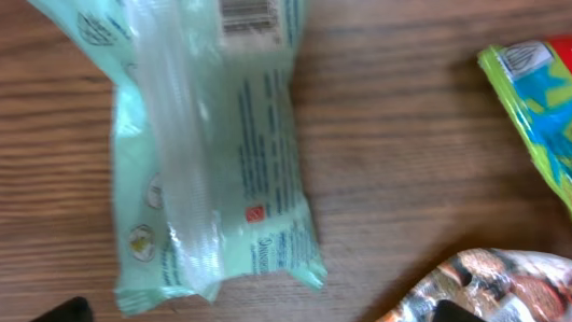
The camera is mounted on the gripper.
Q1. After turning this image 90 degrees to the right, is the candy bag near (195, 57) in the top or bottom half?
A1. Top.

Q2. If this photo were rotated 180 degrees, which side would the candy bag near (195, 57) be on, left or right?
A2. Right.

